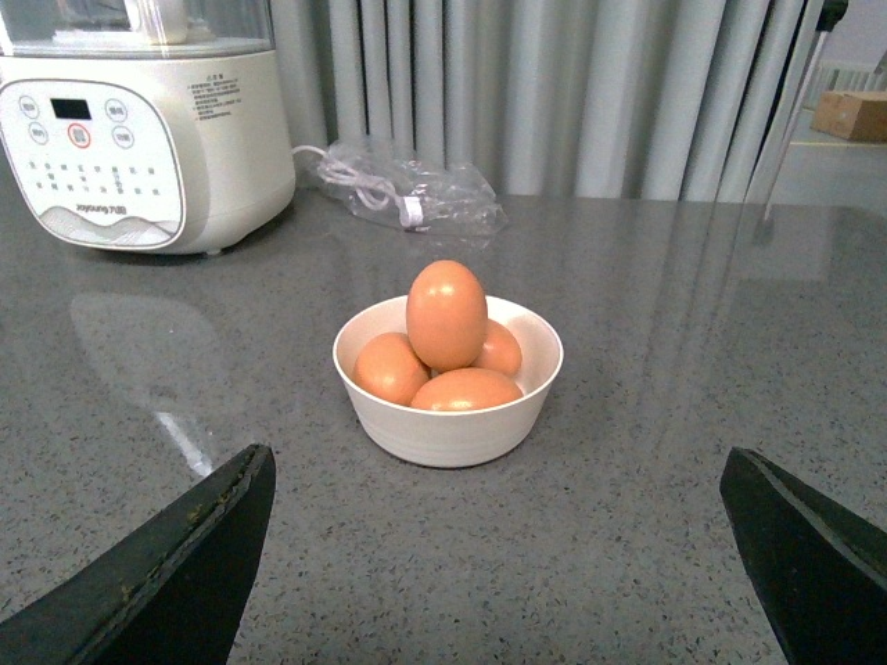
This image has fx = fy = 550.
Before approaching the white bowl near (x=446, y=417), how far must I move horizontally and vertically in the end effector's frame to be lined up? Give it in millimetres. Left by 7 millimetres, down by 80 millimetres.
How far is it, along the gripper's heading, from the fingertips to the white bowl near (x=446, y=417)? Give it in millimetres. 115 millimetres.
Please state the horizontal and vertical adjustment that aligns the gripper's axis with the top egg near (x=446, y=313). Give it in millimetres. Left by 7 millimetres, down by 54 millimetres.
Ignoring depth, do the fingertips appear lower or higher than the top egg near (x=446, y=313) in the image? Lower.
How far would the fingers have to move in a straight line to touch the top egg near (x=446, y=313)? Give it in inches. 6.8 inches.
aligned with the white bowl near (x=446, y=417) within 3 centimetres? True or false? False.
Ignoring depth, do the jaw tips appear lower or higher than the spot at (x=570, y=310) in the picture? Lower.
